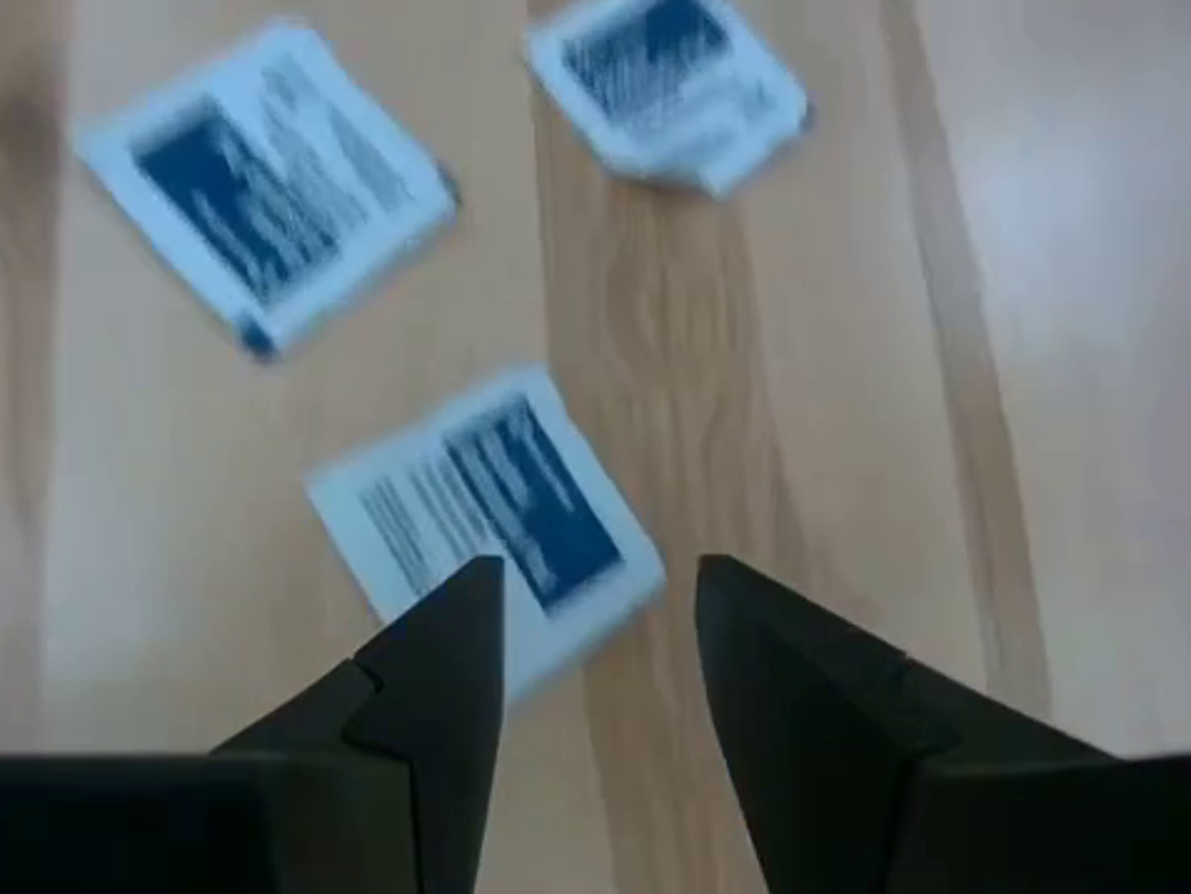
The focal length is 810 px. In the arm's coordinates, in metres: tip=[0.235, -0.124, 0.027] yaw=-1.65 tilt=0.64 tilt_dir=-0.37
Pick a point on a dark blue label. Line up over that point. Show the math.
Dark blue label: at (523, 490)
Spot straight below the gripper: (544, 617)
Gap right in the image ≈ -0.004 m
Gap up in the image ≈ 0.023 m
Image right, in the arm's axes = (cos(yaw), sin(yaw)) = (cos(-1.65), sin(-1.65)) = (-0.079, -0.997)
Image up, in the arm's axes = (-sin(yaw), cos(yaw)) = (0.997, -0.079)
Move = gap right * image right + gap up * image up = -0.004 * (-0.079, -0.997) + 0.023 * (0.997, -0.079) = (0.023, 0.002) m
Target = tip + move = (0.235, -0.124) + (0.023, 0.002) = (0.258, -0.122) m
Distance to move = sqrt(0.023^2 + 0.002^2) = 0.023 m
Lined up before the move (within 0.02 m)? 0.023 >= 0.02, so no
